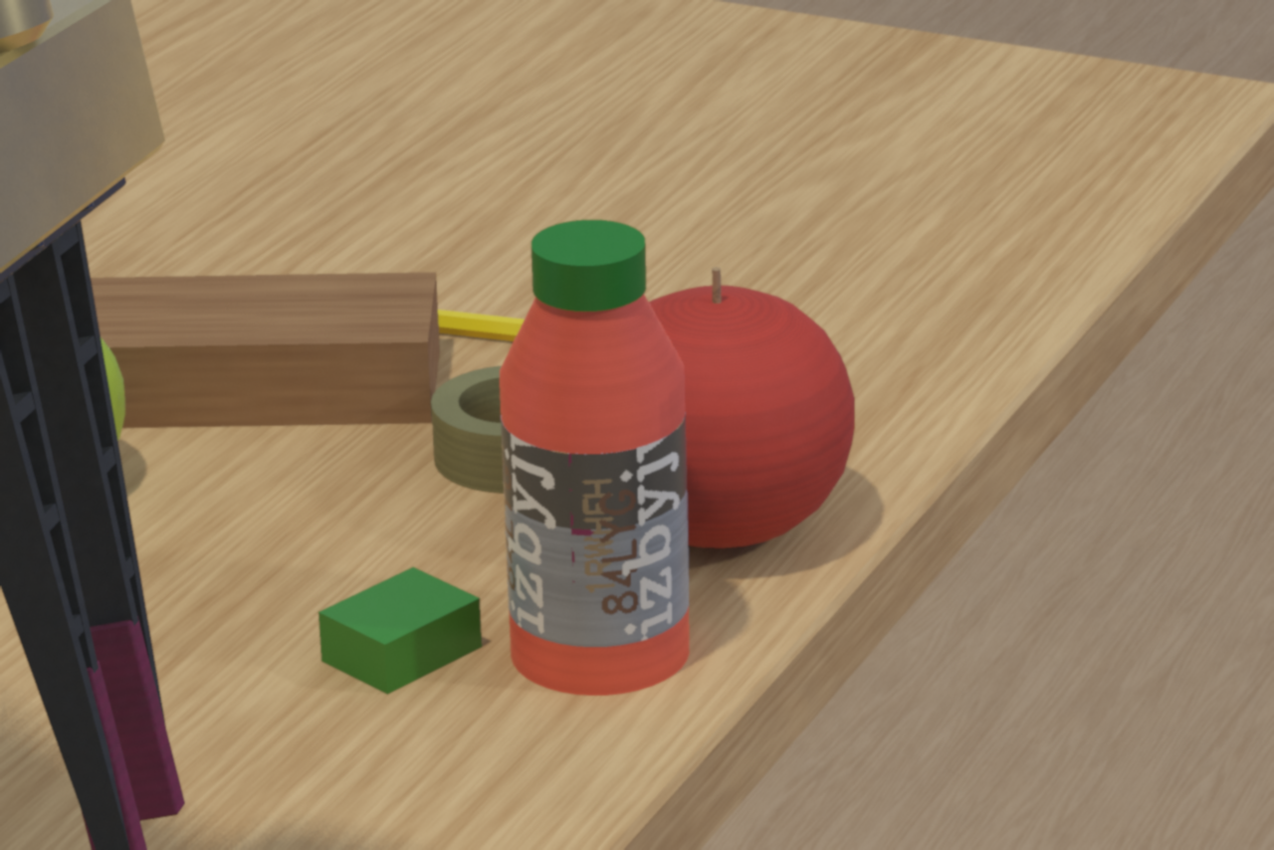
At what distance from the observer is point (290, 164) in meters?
1.456

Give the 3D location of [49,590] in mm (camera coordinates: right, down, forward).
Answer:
(-110, 31, 780)

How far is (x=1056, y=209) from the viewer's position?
4.616 ft

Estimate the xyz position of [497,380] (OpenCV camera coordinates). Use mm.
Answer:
(-42, -13, 1255)

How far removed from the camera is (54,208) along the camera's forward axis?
30.48 inches

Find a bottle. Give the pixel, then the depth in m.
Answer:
(594, 471), 1.091 m

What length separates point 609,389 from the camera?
108.3 cm

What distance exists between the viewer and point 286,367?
1.263m

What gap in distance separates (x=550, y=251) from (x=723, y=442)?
96mm

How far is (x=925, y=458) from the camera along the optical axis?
1243 mm

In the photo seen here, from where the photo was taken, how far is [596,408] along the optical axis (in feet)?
3.553

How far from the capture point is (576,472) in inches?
42.95

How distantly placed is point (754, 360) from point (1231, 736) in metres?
1.697

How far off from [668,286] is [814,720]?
1.495 metres

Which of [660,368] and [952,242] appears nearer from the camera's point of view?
[660,368]

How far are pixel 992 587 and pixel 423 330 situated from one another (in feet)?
5.773

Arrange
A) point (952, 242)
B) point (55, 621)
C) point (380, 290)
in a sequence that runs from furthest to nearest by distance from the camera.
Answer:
point (952, 242) → point (380, 290) → point (55, 621)

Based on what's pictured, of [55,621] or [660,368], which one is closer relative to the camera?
[55,621]
